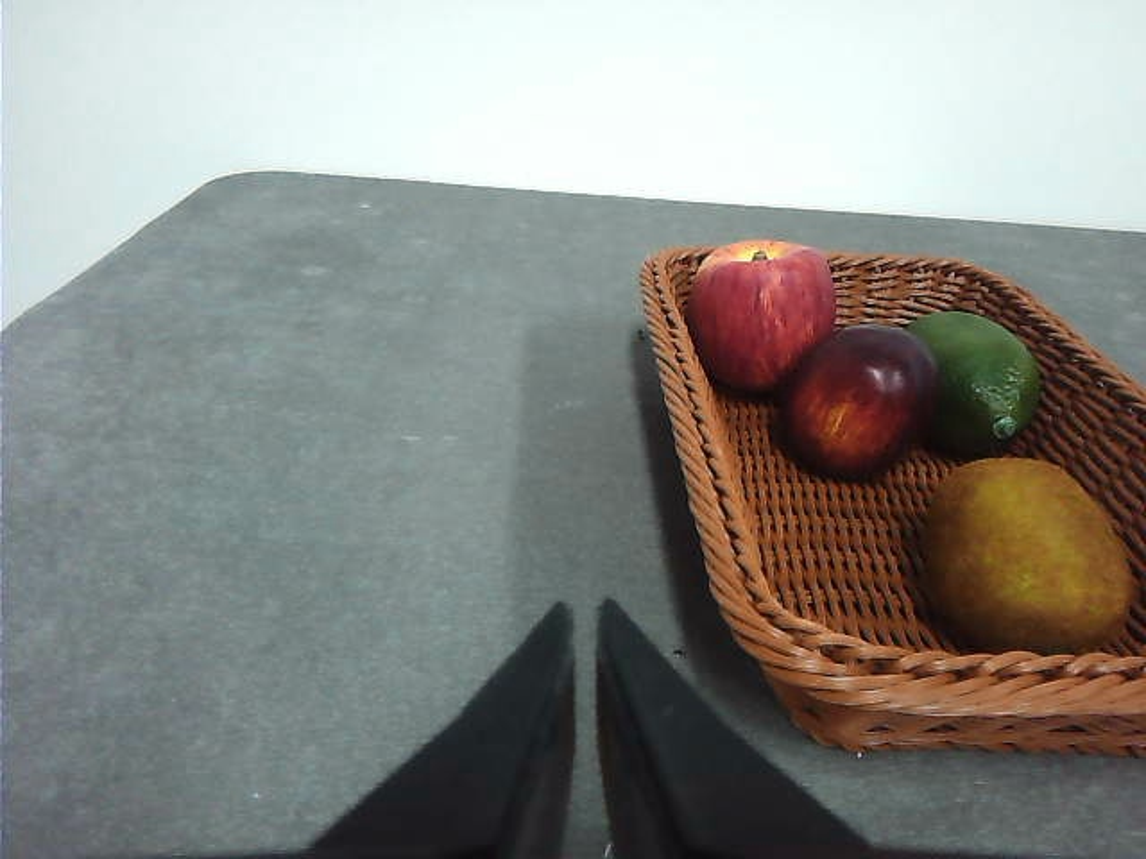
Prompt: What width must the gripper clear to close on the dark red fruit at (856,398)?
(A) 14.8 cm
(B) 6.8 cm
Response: B

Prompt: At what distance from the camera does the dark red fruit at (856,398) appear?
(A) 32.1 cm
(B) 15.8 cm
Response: A

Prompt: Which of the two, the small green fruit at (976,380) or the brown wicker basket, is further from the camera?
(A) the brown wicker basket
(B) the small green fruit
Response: B

